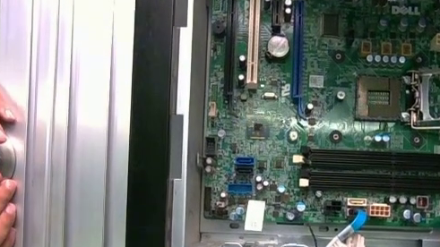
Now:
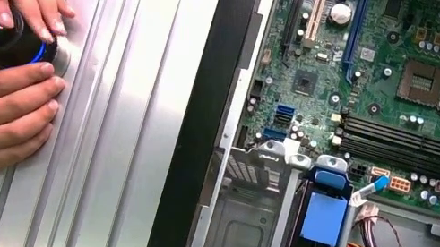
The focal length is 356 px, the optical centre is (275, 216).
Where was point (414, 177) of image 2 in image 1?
[392, 199]
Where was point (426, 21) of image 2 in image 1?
[368, 31]
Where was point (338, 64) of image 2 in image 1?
[288, 99]
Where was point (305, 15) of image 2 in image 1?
[241, 57]
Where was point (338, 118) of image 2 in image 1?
[300, 159]
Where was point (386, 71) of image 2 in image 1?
[339, 94]
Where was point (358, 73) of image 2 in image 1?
[310, 105]
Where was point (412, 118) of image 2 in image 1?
[377, 137]
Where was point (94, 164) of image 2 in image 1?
out of view
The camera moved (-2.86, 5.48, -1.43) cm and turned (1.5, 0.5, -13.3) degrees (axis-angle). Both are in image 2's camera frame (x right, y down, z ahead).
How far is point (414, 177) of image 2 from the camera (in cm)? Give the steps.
Match in image 1: (392, 199)
Lens distortion: small
With the camera's turn undone = (392, 199) rotated by (-1.5, -0.5, 13.3) degrees = (388, 235)
Shift in y = 235 - 177 = 58 px
Pixels from centre = 235 - 216 = 19 px
Depth = (focal length × move down - pixels from centre × move ahead) / shift = (356 × 5.48 - 19 × (-1.43)) / 58 = (1950.88 - (-27.17)) / 58 = 1978.05 / 58 = 34.1 cm
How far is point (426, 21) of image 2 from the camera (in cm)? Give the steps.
Match in image 1: (368, 31)
Lens distortion: small
With the camera's turn undone = (368, 31) rotated by (-1.5, -0.5, 13.3) degrees = (402, 69)
Shift in y = 69 - 21 = 48 px
Pixels from centre = 69 - 216 = -147 px
Depth = (focal length × move down - pixels from centre × move ahead) / shift = (356 × 5.48 - (-147) × (-1.43)) / 48 = (1950.88 - 210.21) / 48 = 1740.67 / 48 = 36.3 cm
